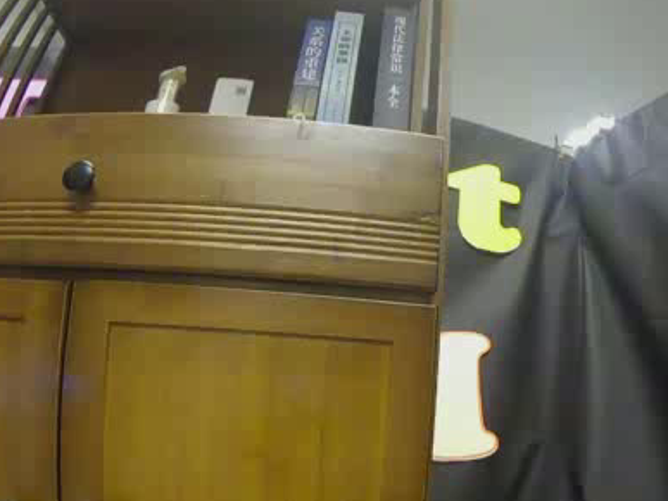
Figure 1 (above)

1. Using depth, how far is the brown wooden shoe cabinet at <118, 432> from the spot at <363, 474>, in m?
About 0.182 m.
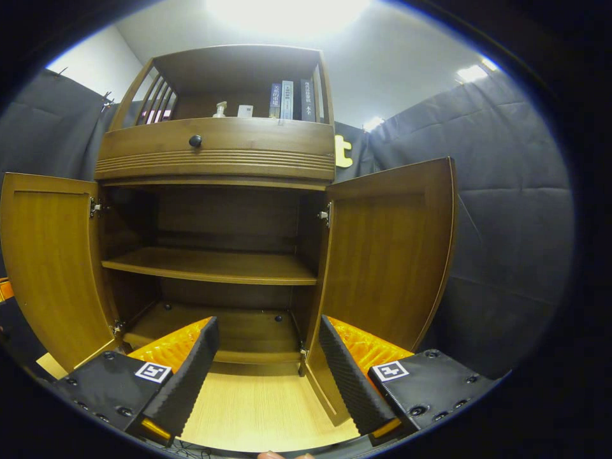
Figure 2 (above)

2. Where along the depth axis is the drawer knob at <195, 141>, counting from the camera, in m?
0.339 m.
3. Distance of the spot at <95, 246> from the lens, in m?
About 0.301 m.
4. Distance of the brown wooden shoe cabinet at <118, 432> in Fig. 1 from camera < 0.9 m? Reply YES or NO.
YES
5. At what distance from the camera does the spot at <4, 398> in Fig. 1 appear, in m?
About 0.354 m.
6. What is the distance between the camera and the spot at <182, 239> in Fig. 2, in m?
Approximately 0.680 m.
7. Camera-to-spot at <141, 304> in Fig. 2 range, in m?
I'd estimate 0.498 m.
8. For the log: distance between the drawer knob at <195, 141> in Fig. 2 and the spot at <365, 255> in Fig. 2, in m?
Roughly 0.403 m.
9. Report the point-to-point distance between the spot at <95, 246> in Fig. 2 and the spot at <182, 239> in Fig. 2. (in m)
Looks like 0.382 m.
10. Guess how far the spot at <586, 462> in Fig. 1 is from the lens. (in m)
The depth is 0.931 m.
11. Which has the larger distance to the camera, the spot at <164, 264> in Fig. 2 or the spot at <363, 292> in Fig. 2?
The spot at <164, 264> in Fig. 2 is further away.
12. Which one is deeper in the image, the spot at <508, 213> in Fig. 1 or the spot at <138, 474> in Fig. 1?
The farther one is the spot at <508, 213> in Fig. 1.
